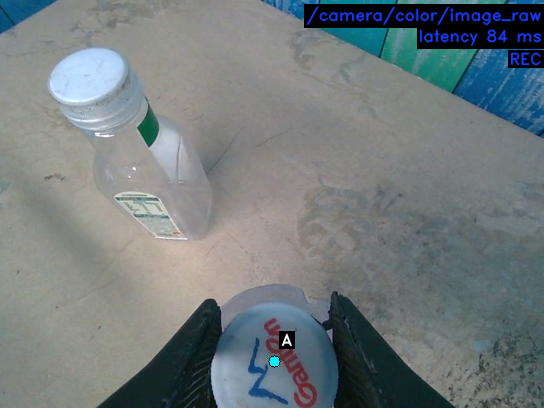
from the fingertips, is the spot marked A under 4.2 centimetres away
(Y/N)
Y.
